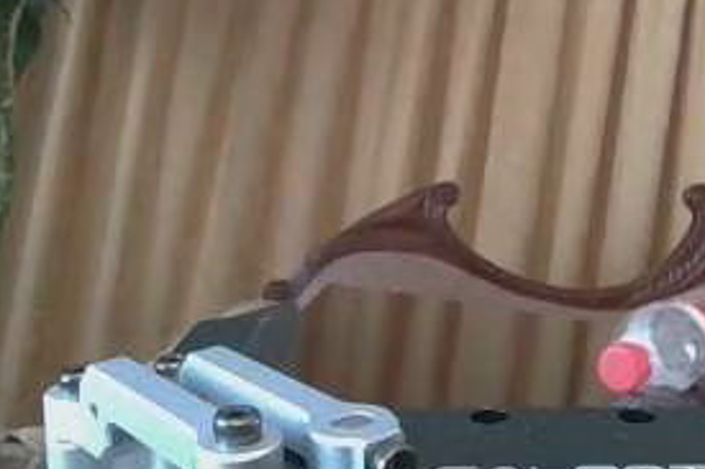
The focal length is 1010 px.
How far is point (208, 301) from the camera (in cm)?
258.1
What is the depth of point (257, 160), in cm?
270.7
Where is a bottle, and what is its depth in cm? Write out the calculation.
Position in the image: (672, 344)
Endpoints: (632, 315), (699, 382)
Span in the image = sqrt((699 - 632)^2 + (382 - 315)^2) = 95 px
Real span ≈ 7.1 cm
Depth = focal length * real span / span in the image = 1010 * 7.1 / 95 = 75.5 cm
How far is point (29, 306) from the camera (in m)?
2.589
